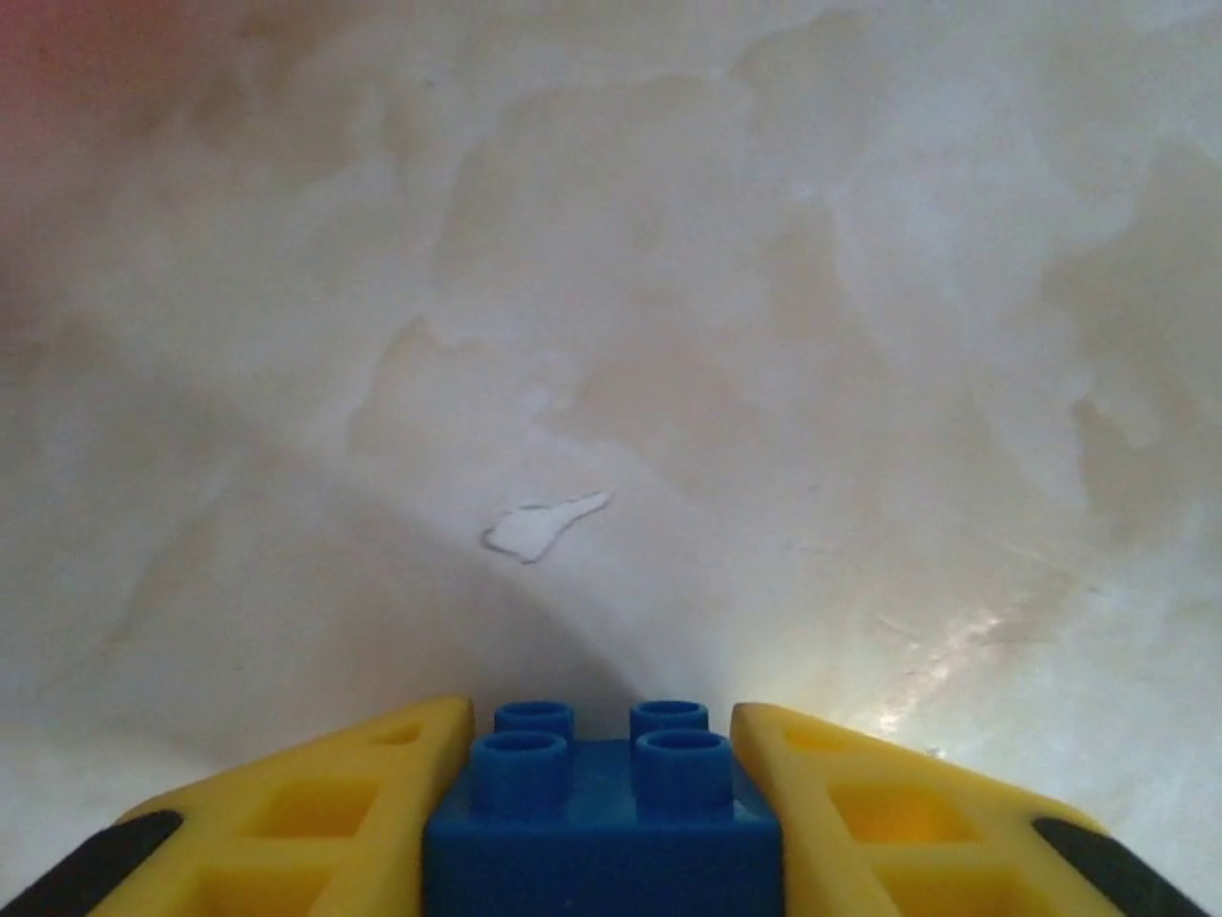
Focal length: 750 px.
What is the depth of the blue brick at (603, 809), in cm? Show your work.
Real size ≈ 3.2 cm
Endpoints: (438, 809), (768, 809)
Apparent size = 768 - 438 = 330 px
Depth = focal length × real size / apparent size = 750 × 3.2 / 330 = 7.3 cm
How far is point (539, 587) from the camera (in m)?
0.097
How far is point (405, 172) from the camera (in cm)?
9.7
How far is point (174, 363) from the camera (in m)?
0.096
